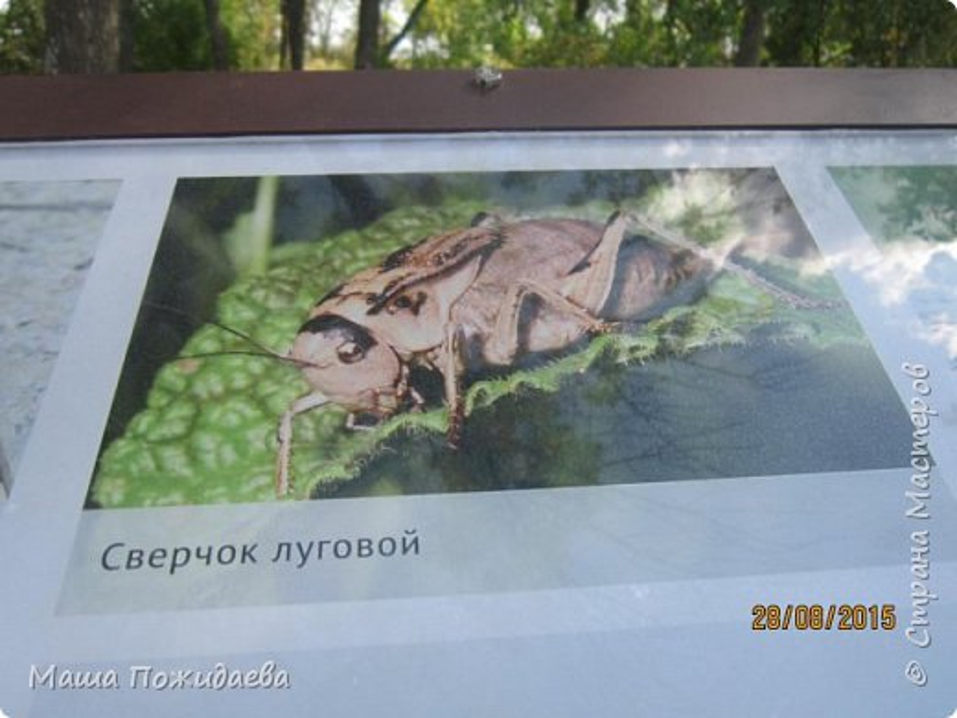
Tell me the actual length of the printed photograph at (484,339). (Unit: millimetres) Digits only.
290
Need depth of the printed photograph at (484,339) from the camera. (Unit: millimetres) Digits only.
582
